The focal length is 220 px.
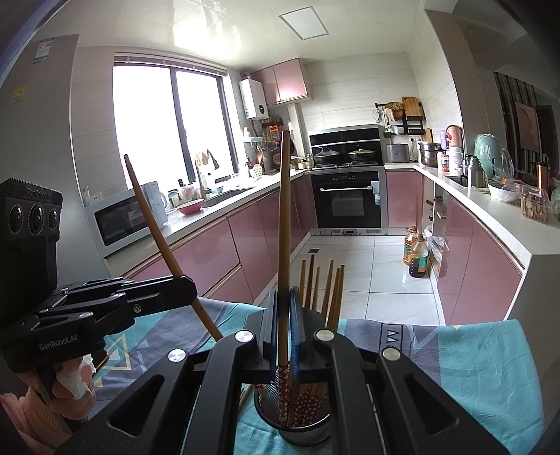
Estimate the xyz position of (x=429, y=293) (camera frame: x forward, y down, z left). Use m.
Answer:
(1.256, 0.366, -1.067)

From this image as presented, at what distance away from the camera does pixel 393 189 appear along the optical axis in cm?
195.1

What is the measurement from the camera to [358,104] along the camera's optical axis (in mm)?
2139

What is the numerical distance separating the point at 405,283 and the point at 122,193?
6.140 feet

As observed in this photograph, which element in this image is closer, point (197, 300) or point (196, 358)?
point (196, 358)

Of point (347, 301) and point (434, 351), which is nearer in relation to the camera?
point (434, 351)

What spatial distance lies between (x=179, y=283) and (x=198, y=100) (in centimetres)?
231.0

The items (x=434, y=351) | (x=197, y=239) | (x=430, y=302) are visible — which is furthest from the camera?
(x=430, y=302)

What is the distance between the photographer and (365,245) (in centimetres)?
210.9

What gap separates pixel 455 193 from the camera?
29.32 inches

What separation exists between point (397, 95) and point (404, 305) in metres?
2.370

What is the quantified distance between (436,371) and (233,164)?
2.497 meters

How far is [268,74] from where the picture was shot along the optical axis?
6.960ft

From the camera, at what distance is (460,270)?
0.750m

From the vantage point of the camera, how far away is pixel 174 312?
0.469 m

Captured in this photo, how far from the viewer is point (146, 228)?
882mm

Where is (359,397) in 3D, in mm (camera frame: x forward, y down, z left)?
(48, 46, -23)
